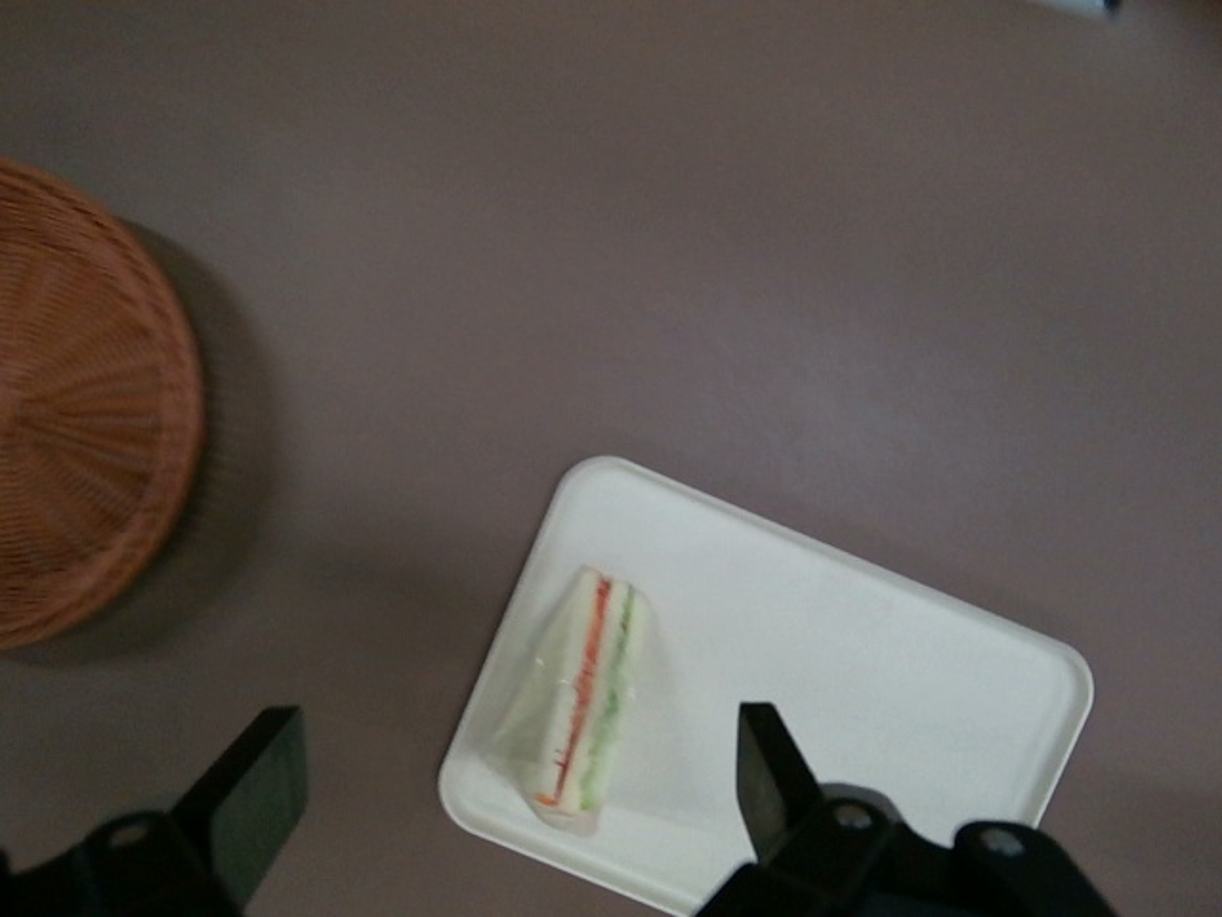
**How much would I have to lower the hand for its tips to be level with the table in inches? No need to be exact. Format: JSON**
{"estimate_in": 13}

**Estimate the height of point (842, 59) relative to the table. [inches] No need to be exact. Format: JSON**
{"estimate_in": 0}

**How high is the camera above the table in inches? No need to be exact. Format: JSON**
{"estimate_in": 19}

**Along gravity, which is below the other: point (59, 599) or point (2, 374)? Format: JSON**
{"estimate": "point (2, 374)"}

